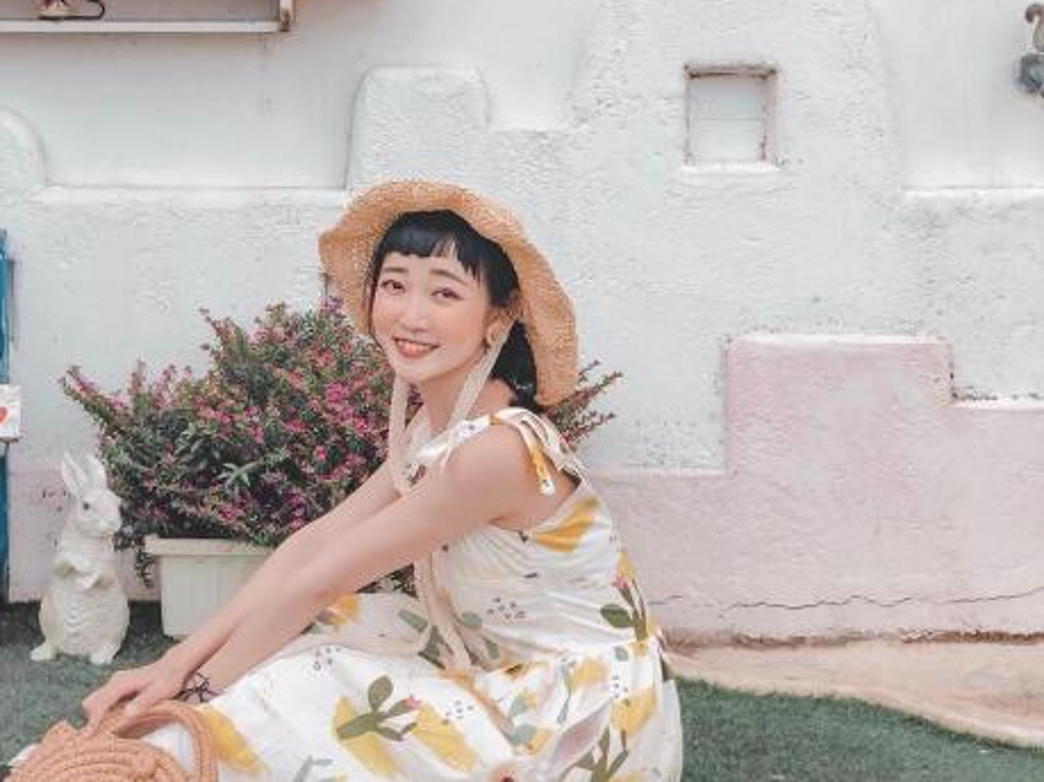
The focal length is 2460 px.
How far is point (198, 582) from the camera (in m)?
5.219
